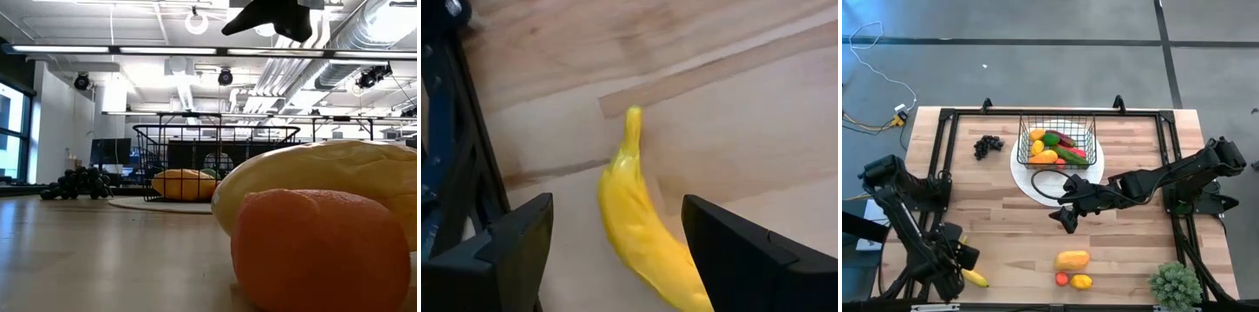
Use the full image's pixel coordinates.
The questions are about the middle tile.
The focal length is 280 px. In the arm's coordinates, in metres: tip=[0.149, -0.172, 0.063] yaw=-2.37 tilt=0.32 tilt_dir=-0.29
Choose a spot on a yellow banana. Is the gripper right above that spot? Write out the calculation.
Yellow banana: at (646, 232)
Where the gripper would land: (630, 186)
Offset right in the image ≈ 0.009 m
Offset up in the image ≈ -0.025 m
Image right, in the arm's axes = (cos(yaw), sin(yaw)) = (cos(-2.37), sin(-2.37)) = (-0.717, -0.697)
Image up, in the arm's axes = (-sin(yaw), cos(yaw)) = (0.697, -0.717)
Move = offset right × image right + offset up × image up = 0.009 × (-0.717, -0.697) + (-0.025) × (0.697, -0.717) = (-0.024, 0.012) m
Goal = tip + move = (0.149, -0.172) + (-0.024, 0.012) = (0.125, -0.160) m
Length of the move = √((-0.024)² + 0.012²) = 0.027 m
Lined up (within 0.02 m)? 0.027 ≥ 0.02, so no
